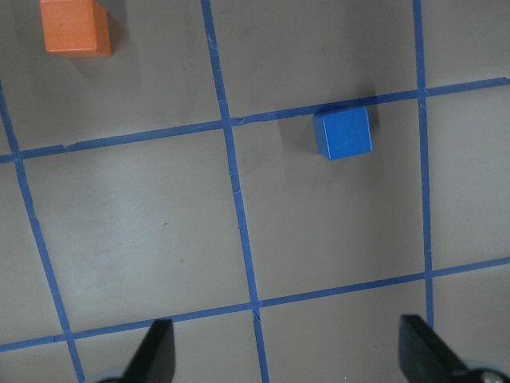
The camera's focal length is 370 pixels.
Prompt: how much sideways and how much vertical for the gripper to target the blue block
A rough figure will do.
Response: Right by 8 cm, then up by 10 cm

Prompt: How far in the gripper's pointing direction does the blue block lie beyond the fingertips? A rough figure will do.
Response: 25 cm

